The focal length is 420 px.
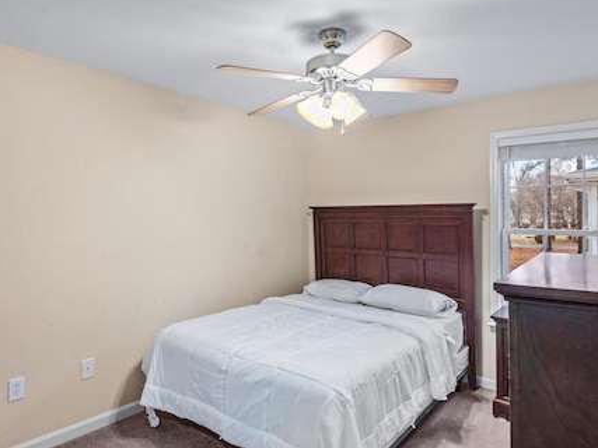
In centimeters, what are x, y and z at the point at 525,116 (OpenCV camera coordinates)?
(177, -84, 333)

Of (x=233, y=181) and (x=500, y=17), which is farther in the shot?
(x=233, y=181)

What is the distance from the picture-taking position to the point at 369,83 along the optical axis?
222 centimetres

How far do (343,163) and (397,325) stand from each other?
1958 mm

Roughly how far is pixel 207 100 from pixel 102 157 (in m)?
1.03

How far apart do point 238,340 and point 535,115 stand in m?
2.78

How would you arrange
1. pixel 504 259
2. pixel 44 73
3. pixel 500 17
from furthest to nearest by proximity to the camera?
1. pixel 504 259
2. pixel 44 73
3. pixel 500 17

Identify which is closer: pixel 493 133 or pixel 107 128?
pixel 107 128

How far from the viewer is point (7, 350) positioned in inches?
93.0

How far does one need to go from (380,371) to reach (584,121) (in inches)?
94.3

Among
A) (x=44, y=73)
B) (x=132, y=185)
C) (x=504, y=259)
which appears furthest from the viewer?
(x=504, y=259)

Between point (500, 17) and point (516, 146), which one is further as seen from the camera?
point (516, 146)

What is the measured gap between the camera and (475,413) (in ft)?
9.97

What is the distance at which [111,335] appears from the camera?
2851 millimetres

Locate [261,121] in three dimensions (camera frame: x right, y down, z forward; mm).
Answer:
(-366, -988, 3997)

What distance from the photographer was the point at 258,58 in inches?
98.5

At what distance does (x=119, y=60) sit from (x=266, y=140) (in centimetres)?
171

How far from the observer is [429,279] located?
3.71 metres

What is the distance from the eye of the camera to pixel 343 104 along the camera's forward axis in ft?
7.02

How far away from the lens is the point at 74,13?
6.45 ft

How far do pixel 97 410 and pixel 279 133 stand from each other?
2814 mm

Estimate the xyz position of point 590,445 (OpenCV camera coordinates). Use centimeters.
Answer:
(58, 44, 86)

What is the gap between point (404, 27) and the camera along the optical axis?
214 cm
